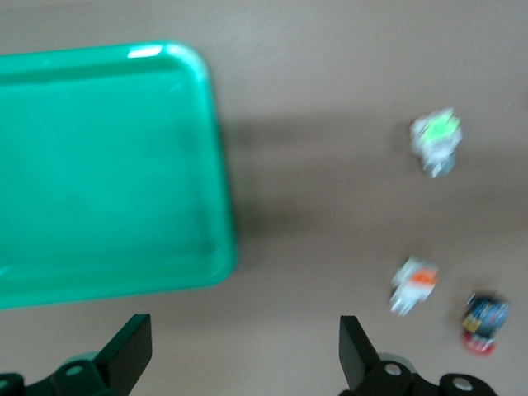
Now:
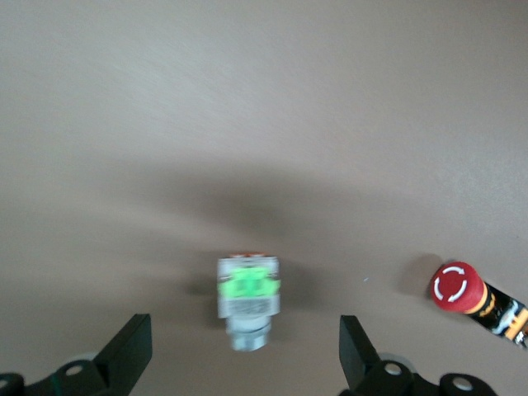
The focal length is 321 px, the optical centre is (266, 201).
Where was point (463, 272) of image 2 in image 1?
out of view
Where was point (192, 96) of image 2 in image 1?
[368, 22]
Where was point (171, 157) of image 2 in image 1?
[364, 68]
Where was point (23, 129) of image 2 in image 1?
[276, 84]
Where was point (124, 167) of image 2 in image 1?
[338, 86]
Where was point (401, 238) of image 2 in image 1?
out of view
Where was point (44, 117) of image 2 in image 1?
[286, 72]
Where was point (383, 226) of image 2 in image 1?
[514, 61]
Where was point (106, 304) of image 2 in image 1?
[346, 176]
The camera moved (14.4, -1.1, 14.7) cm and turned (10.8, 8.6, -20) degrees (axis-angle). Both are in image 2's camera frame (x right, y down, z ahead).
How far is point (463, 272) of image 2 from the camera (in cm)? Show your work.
Match in image 1: out of view, so can't triangulate
Estimated depth ~ 24.1 cm
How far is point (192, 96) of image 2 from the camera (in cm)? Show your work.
Match in image 1: (368, 22)
Lens distortion: small
Corrected for the turn = (368, 22) rotated by (-10.8, -8.6, 20) degrees = (351, 131)
Disparity in x = 351 - 192 = 159 px
Pixels from centre = 351 - 266 = 85 px
Depth = (focal length * move right - pixels from centre * move ahead) / disparity = (321 * 14.4 - 85 * 14.7) / 159 = (4622.4 - 1249.5) / 159 = 3372.9 / 159 = 21.2 cm
